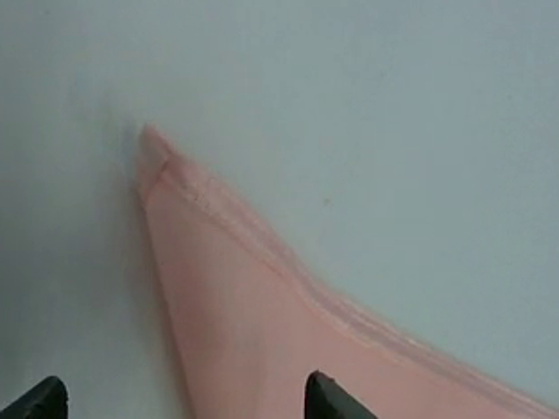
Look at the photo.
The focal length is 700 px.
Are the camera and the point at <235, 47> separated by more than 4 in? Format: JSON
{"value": true}
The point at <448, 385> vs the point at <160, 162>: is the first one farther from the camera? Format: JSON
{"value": true}
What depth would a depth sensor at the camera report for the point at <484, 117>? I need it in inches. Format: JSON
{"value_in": 10.7}
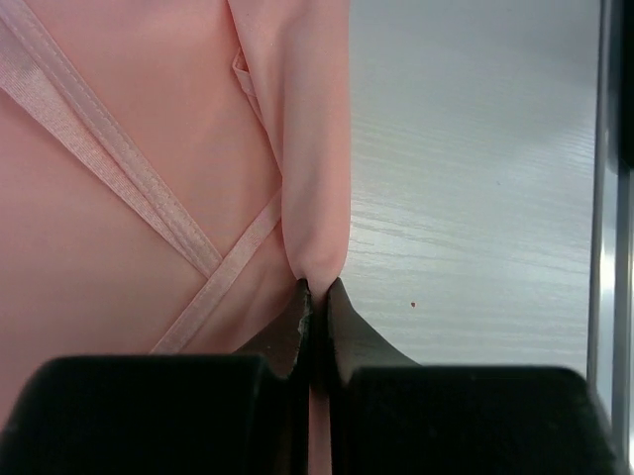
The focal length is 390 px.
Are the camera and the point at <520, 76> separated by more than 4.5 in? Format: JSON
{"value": true}
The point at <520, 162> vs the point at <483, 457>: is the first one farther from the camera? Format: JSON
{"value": true}
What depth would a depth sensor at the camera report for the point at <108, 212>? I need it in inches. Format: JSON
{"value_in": 5.5}
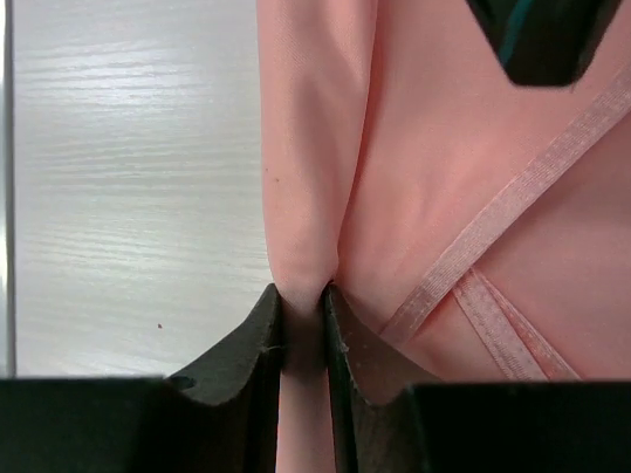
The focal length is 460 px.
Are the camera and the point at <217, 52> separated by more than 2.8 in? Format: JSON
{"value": true}
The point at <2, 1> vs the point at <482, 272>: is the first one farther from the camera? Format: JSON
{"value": true}
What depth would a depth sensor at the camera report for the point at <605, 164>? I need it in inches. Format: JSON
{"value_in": 4.7}
